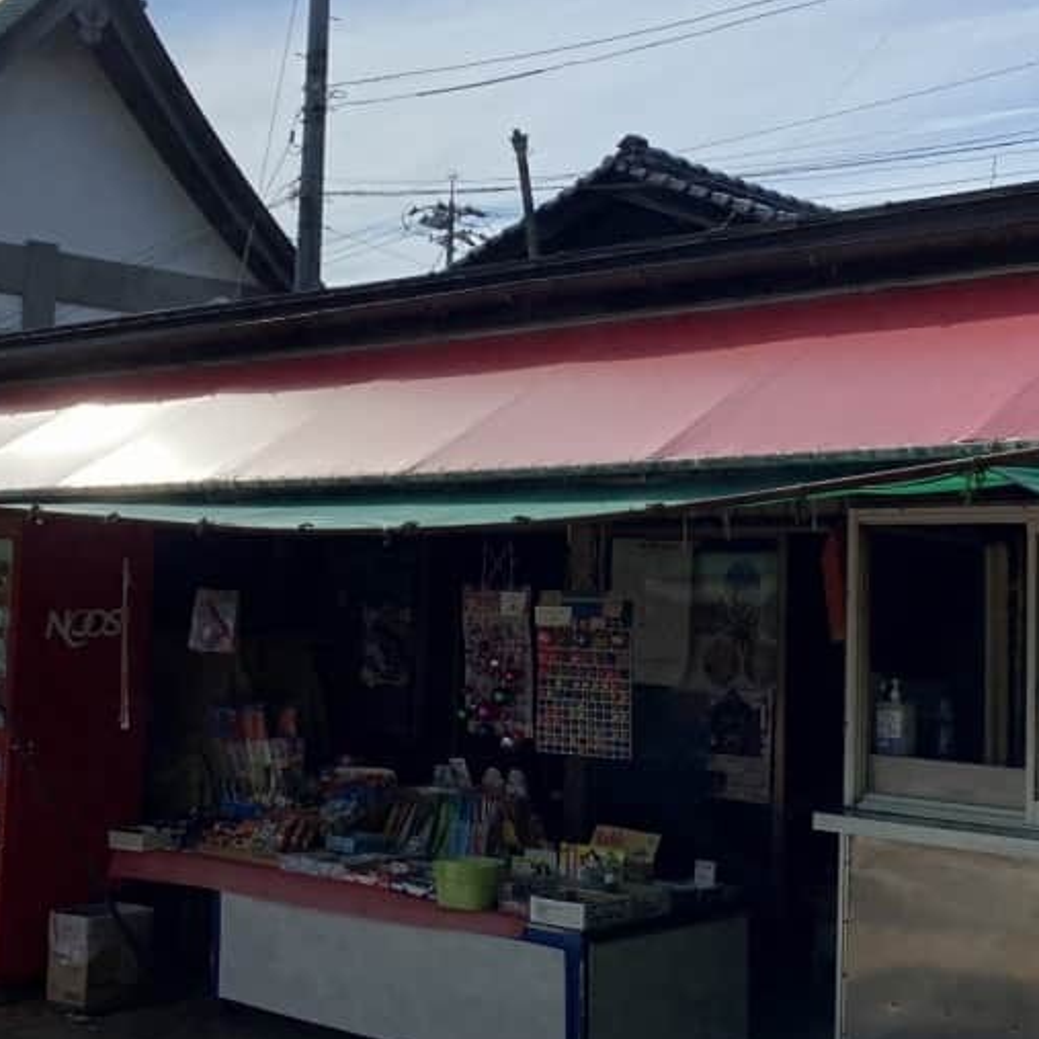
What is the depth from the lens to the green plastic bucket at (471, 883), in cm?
706.2
